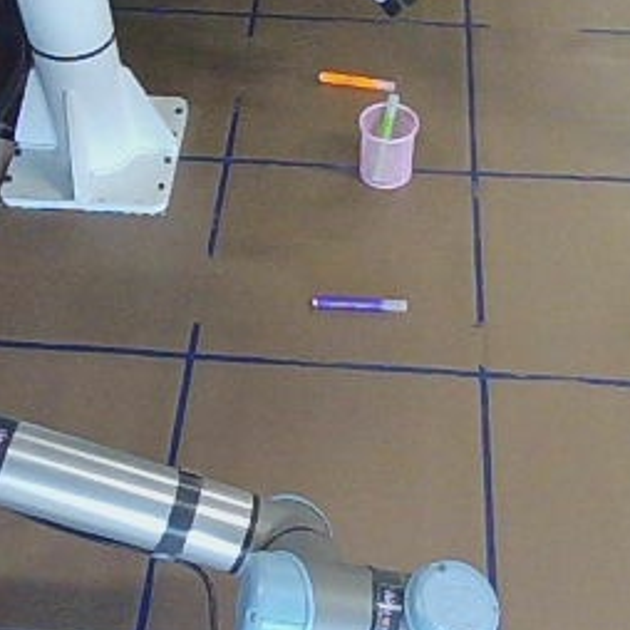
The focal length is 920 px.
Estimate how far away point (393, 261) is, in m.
1.355
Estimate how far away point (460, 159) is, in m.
1.483
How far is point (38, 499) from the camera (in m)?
0.764
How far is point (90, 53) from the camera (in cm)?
127.5
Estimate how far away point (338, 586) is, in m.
0.688
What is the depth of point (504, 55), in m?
1.641
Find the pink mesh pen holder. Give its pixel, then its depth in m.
(385, 147), 1.411 m
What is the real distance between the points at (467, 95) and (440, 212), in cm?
29.2
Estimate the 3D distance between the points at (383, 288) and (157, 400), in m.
0.363
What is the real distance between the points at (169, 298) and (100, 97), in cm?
31.8
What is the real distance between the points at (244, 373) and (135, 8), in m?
0.875
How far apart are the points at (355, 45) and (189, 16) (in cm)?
32.0
